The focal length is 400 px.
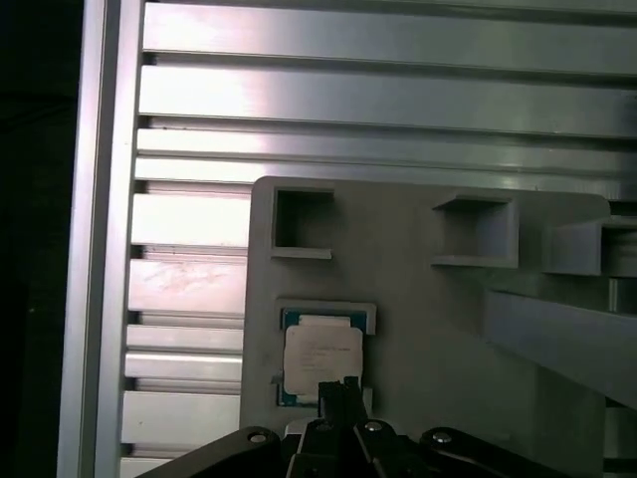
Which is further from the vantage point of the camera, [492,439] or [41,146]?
[41,146]

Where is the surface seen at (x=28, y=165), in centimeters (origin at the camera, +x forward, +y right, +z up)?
(107.2, -79.1, 21.2)

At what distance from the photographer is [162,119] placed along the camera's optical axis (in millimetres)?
244

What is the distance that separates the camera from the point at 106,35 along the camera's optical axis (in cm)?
24.3

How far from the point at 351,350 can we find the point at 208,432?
103 mm

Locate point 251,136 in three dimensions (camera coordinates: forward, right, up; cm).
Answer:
(24.4, -4.0, 6.6)

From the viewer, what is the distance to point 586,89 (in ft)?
0.810

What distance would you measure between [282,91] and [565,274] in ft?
0.675

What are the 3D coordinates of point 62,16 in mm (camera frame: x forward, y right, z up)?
(1075, -700, 624)

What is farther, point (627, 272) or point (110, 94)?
point (110, 94)

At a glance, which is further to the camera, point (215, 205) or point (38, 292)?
point (38, 292)

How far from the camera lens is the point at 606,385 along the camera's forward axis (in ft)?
0.458

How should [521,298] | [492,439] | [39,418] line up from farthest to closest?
[39,418] > [492,439] > [521,298]

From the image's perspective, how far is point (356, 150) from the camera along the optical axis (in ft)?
0.801

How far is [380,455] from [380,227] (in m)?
0.154

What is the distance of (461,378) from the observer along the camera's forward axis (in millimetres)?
234

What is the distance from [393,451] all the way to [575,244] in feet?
0.569

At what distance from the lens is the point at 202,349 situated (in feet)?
0.785

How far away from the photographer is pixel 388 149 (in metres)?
0.245

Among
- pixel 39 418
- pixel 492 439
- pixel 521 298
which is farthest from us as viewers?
pixel 39 418

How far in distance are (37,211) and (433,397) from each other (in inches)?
47.24

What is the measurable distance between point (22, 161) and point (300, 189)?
1.197m

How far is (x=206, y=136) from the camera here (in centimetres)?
24.3
